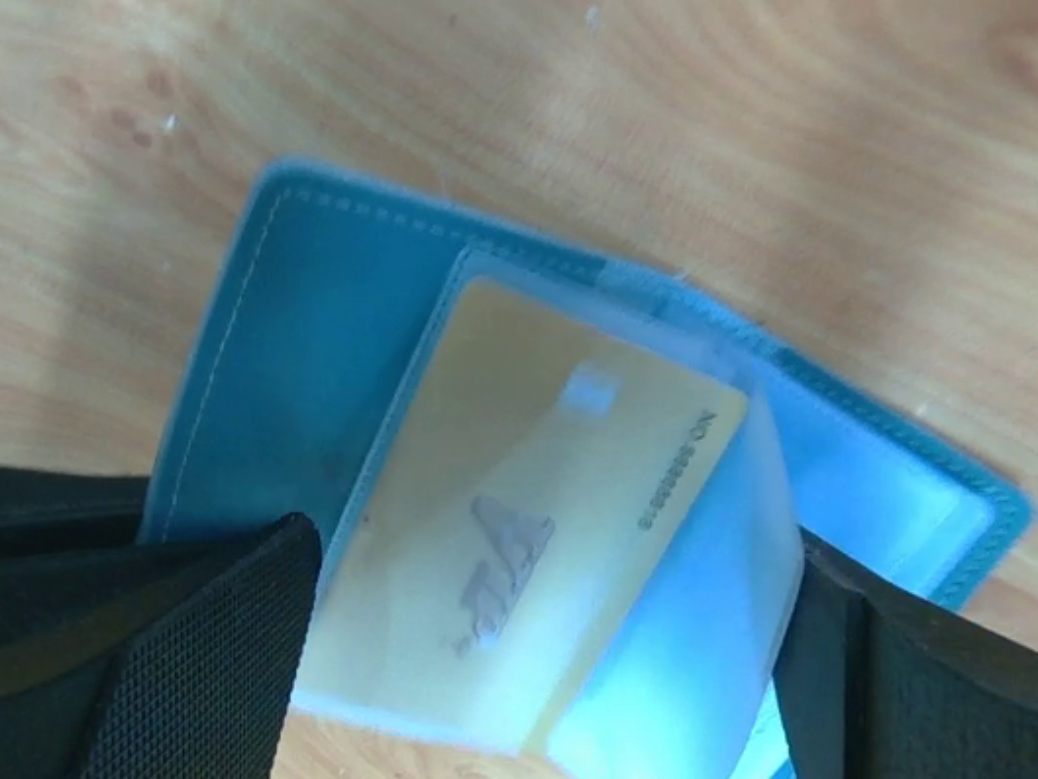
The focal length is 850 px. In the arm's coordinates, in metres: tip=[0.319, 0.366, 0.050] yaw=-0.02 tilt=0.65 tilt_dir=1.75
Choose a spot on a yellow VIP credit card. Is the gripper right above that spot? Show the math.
Yellow VIP credit card: pixel (564, 434)
Where the gripper would land: (536, 539)
Offset right in the image ≈ 0.007 m
Offset up in the image ≈ 0.020 m
Image right, in the arm's axes = (cos(yaw), sin(yaw)) = (cos(-0.02), sin(-0.02)) = (1.000, -0.020)
Image up, in the arm's axes = (-sin(yaw), cos(yaw)) = (0.020, 1.000)
Move = offset right × image right + offset up × image up = 0.007 × (1.000, -0.020) + 0.020 × (0.020, 1.000) = (0.007, 0.020) m
Goal = tip + move = (0.319, 0.366) + (0.007, 0.020) = (0.326, 0.386) m
Length of the move = √(0.007² + 0.020²) = 0.021 m
Lined up (within 0.02 m)? 0.021 ≥ 0.02, so no
